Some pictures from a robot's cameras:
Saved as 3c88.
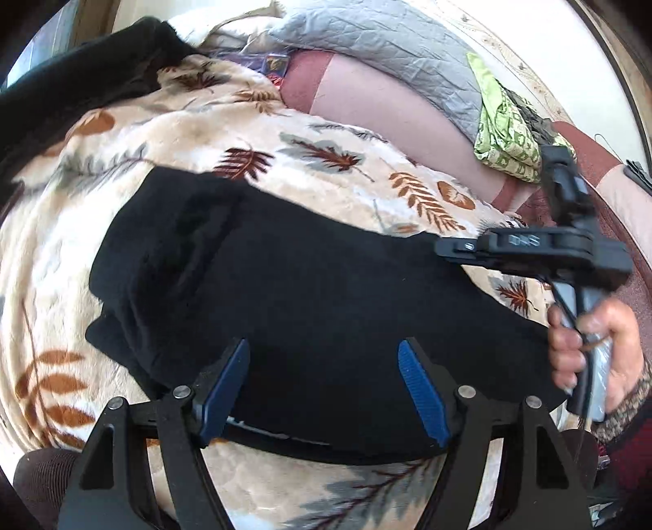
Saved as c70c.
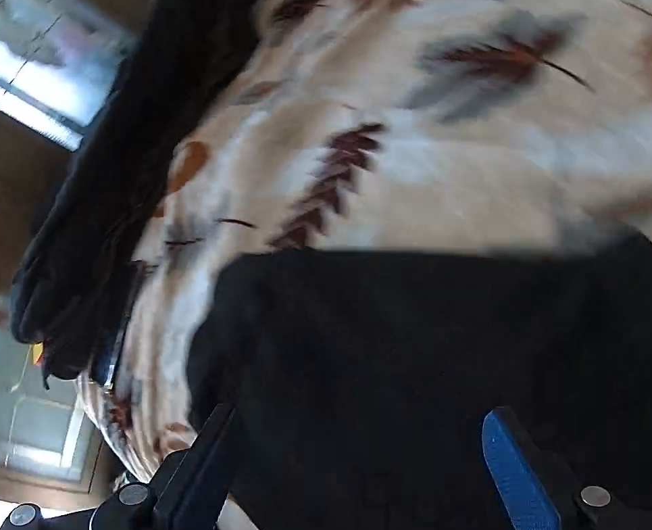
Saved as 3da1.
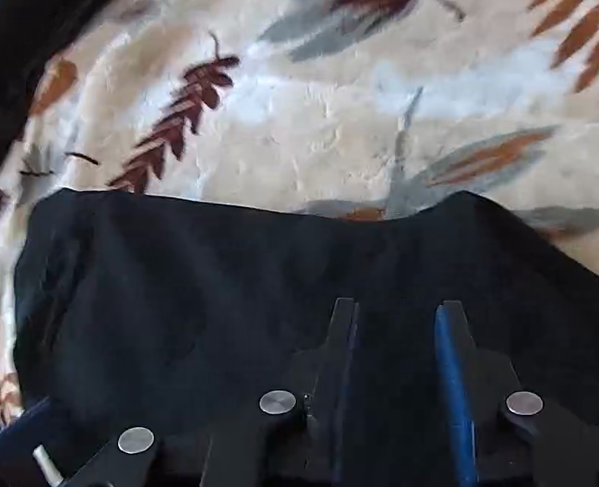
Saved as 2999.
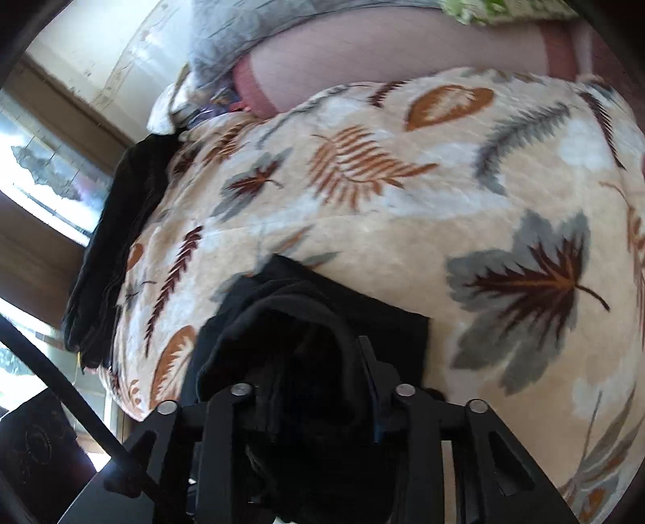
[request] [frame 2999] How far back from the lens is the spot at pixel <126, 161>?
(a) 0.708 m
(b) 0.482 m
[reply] b
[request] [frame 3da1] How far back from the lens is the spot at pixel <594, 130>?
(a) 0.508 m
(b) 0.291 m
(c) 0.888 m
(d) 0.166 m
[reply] d
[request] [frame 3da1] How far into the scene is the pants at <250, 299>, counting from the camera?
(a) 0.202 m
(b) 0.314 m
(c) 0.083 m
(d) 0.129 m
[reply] a
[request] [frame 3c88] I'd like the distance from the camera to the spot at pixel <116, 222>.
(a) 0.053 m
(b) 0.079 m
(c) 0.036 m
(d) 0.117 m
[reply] d
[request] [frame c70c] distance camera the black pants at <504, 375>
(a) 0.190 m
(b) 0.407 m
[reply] a
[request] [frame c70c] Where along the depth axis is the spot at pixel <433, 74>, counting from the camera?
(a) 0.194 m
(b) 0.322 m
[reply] b
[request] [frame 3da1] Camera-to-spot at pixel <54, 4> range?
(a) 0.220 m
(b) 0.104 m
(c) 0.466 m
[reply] c
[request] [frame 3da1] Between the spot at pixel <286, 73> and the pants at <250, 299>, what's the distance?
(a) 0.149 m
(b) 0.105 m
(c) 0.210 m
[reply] a
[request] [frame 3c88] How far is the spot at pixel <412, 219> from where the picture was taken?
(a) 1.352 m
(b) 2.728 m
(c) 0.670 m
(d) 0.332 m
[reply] d
